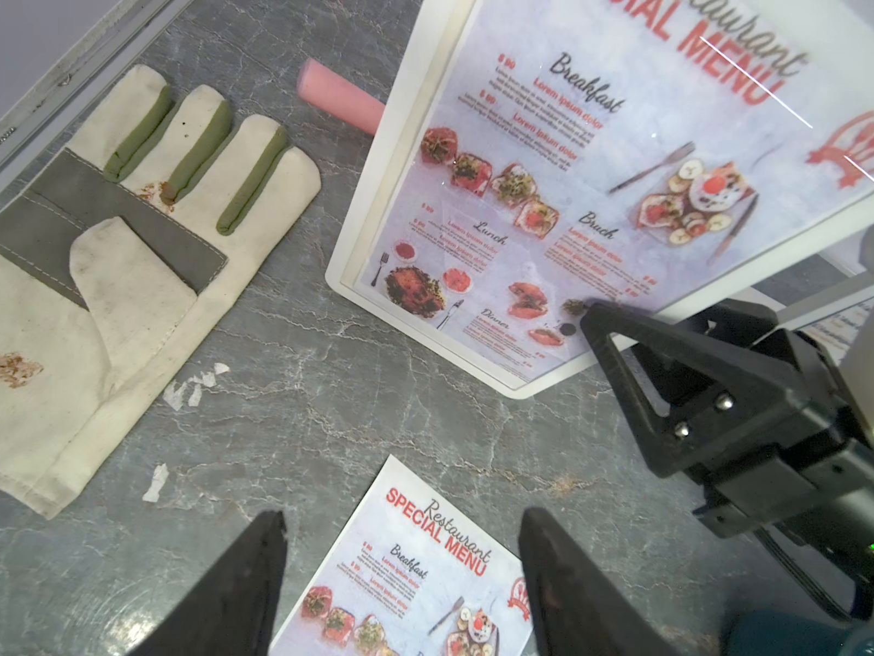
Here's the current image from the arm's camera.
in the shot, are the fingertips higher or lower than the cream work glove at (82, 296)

The fingertips are lower in the shot.

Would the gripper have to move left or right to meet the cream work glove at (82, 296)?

Left, I think.

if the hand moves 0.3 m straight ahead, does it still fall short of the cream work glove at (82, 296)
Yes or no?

No.

